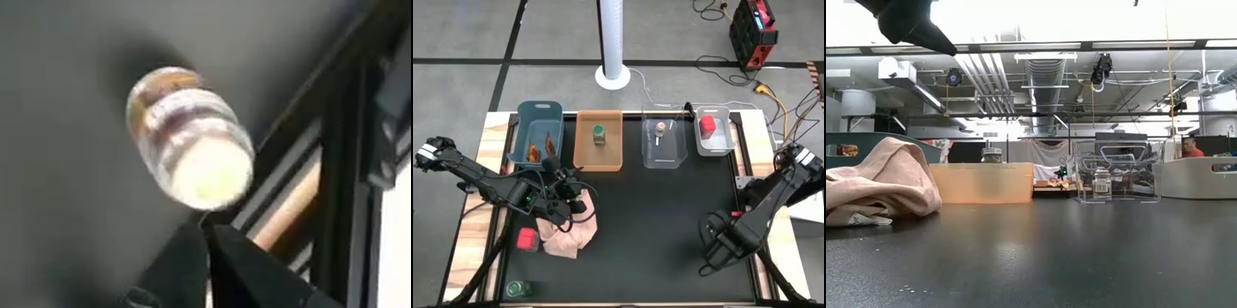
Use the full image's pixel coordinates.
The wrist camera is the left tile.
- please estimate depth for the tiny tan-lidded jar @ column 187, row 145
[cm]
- about 18.8 cm
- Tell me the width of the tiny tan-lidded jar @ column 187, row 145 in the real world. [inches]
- about 1.6 in
